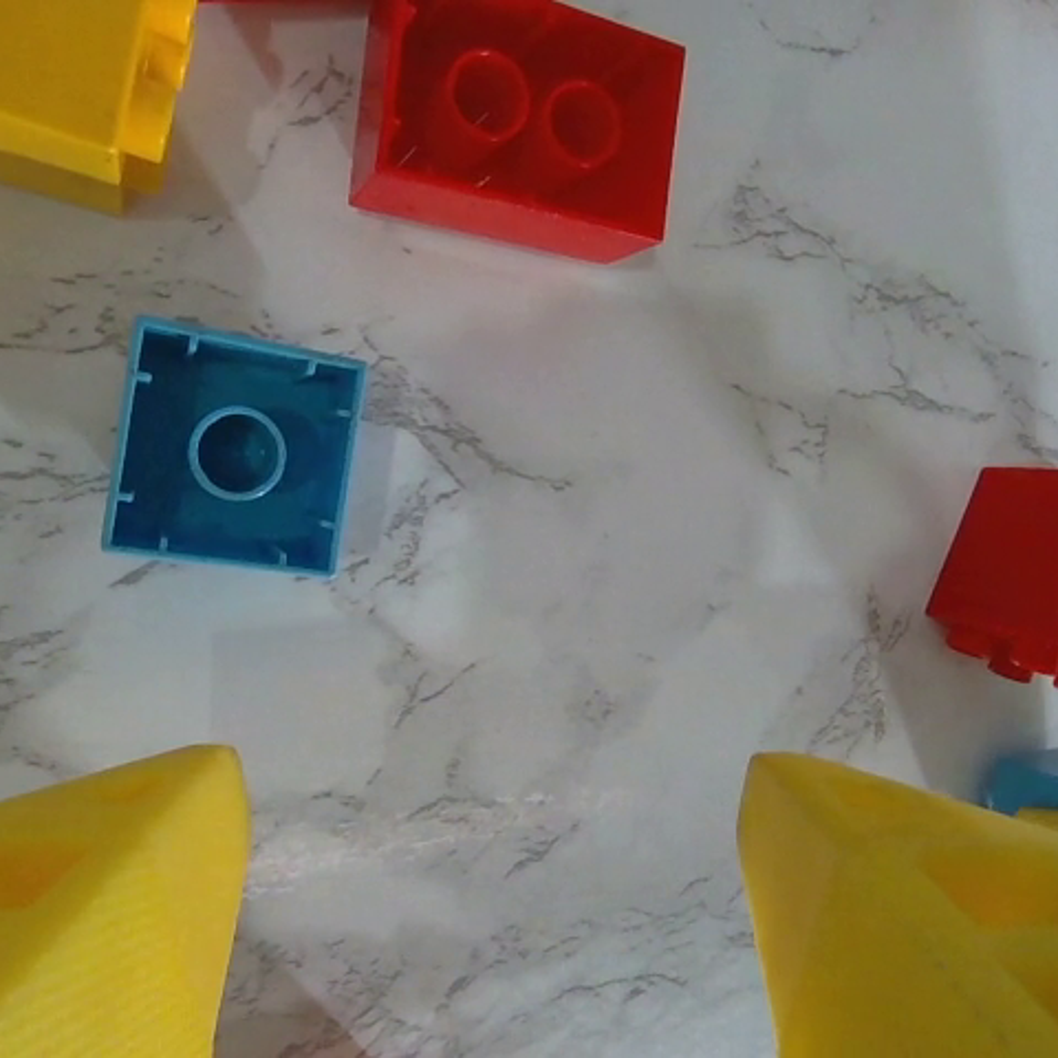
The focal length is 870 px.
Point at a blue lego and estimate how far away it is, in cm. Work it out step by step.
Position in the image: (236, 435)
Opposite edges: (119, 432), (349, 469)
Size in pixels = sqrt((349 - 119)**2 + (469 - 432)**2) = 233 px
Real size ~ 3.1 cm
Distance from the camera = focal length * real size / size in pixels = 870 * 3.1 / 233 = 11.6 cm
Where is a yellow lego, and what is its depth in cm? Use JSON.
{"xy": [45, 98], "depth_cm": 9.8}
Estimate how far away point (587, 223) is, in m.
0.134
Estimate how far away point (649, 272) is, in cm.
16.5
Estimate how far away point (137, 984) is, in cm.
6.9
